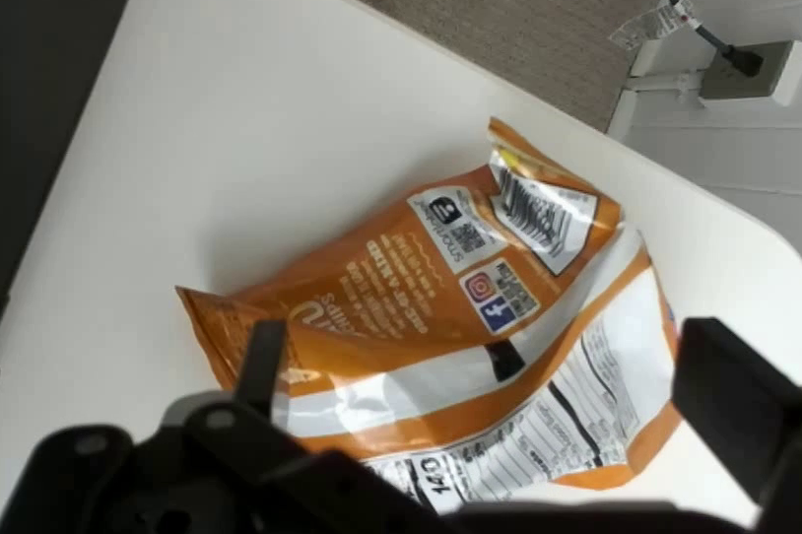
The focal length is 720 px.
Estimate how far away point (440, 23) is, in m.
1.05
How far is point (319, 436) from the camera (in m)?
0.21
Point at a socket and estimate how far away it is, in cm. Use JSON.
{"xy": [738, 92], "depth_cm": 95.7}
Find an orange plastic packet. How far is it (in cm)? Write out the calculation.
Position in the image: (480, 343)
Endpoints: (378, 212), (524, 486)
Size in the image = sqrt((524 - 378)**2 + (486 - 212)**2) = 310 px
Actual size ~ 9.3 cm
Distance = focal length * actual size / size in the image = 720 * 9.3 / 310 = 21.6 cm
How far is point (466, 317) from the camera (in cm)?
21.9
